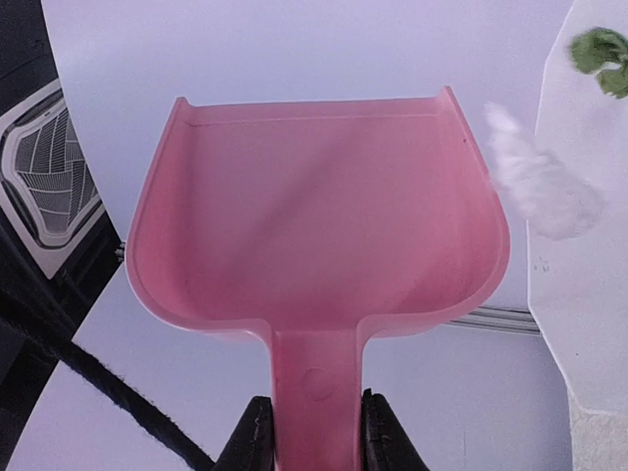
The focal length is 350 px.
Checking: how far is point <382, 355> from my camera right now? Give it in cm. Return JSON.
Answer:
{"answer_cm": 58.8}
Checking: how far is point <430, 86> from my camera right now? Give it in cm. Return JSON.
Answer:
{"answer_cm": 36.5}
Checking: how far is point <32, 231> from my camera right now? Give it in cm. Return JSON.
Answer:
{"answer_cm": 124.4}
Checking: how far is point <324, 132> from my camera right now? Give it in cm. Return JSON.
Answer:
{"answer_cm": 16.6}
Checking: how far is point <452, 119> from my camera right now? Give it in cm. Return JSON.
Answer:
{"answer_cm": 15.3}
